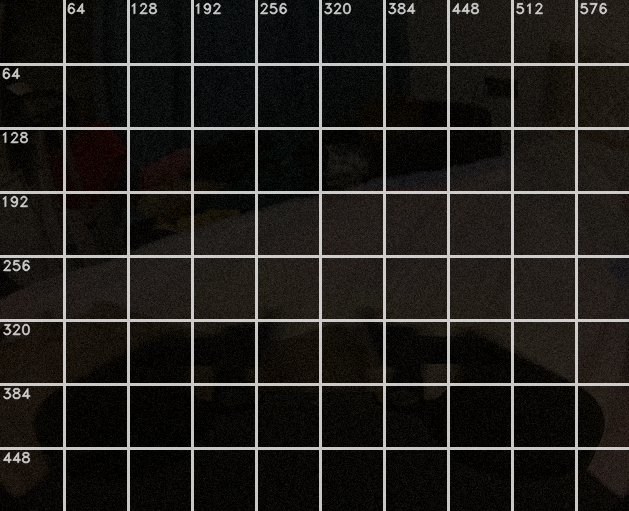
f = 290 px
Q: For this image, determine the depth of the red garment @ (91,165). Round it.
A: 82 centimeters
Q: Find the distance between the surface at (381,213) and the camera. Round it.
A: 35 centimeters
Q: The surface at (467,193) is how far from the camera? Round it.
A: 37 centimeters
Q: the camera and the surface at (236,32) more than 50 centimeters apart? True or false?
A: True
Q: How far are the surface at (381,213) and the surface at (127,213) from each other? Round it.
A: 121 centimeters
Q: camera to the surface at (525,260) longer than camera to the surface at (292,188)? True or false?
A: False
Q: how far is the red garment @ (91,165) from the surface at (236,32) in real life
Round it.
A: 90 centimeters
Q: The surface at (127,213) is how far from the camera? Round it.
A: 110 centimeters
